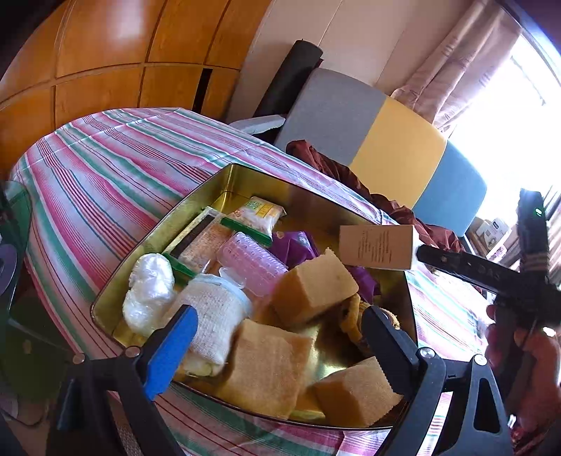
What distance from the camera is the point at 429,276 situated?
376 mm

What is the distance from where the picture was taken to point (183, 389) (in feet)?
0.424

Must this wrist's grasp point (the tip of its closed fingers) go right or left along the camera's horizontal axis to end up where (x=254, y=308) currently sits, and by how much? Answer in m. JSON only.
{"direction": "left", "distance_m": 0.021}

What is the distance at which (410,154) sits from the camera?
2.628 ft

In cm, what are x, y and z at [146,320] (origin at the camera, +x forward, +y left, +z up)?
(12.9, 9.7, -5.5)

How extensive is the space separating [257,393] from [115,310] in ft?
0.410

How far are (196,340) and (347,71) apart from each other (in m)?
1.338

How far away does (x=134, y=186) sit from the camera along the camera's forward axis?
0.262 metres

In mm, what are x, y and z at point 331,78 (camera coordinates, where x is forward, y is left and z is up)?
(788, -257, 808)

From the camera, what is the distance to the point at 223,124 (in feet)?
1.744

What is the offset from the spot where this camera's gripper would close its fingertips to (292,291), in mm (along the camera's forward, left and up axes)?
(39, -12, -2)

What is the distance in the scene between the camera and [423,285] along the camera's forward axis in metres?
0.341

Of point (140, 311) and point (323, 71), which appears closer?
point (140, 311)

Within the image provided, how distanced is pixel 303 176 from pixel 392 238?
11.38 inches

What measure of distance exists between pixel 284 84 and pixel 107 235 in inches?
43.03

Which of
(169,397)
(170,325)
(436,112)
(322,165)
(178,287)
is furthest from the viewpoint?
(436,112)

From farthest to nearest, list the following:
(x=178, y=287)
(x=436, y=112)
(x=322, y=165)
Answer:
(x=436, y=112)
(x=322, y=165)
(x=178, y=287)

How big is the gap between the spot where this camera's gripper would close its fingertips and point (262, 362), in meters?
0.047

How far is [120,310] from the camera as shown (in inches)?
5.35

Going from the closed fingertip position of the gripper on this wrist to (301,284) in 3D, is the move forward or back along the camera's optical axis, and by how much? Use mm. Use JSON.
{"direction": "forward", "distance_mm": 39}

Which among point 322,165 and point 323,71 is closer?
point 322,165

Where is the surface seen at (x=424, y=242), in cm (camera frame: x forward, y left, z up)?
(49.2, -39.8, 0.8)

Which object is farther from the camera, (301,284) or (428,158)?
(428,158)

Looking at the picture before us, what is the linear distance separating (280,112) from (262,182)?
0.876m

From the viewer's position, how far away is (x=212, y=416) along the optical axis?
0.400 ft

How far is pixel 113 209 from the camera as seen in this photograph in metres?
0.220

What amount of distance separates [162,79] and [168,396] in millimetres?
1039
